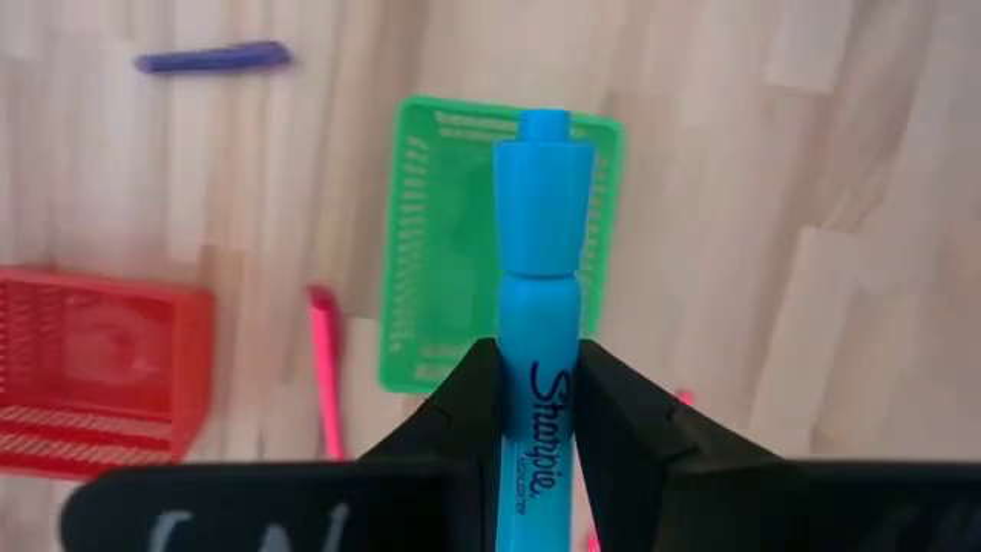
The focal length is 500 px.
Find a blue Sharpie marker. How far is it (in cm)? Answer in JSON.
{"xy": [535, 292], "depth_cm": 8.8}
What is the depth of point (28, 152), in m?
0.295
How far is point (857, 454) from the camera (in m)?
0.342
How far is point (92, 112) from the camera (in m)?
0.292
